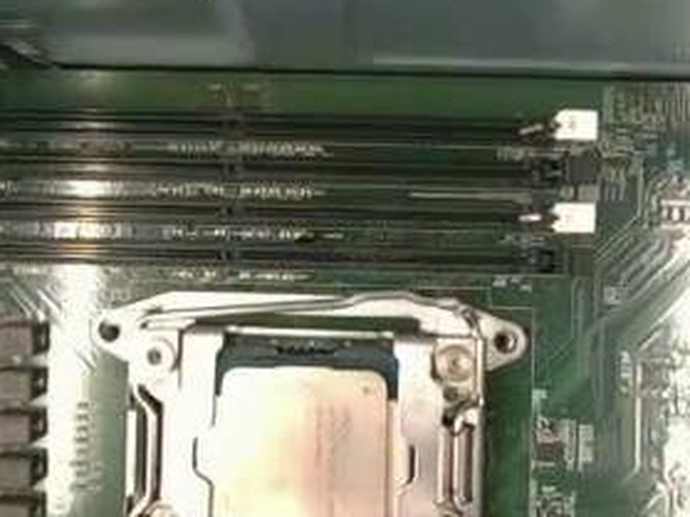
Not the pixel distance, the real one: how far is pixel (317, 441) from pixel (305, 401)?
1.0 centimeters.
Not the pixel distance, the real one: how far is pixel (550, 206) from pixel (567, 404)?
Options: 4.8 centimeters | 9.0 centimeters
4.8 centimeters
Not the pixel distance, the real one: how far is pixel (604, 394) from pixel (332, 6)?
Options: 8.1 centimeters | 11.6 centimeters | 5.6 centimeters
11.6 centimeters
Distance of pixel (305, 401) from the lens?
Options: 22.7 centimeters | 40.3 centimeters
22.7 centimeters
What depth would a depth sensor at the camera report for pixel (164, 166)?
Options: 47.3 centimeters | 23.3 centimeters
23.3 centimeters
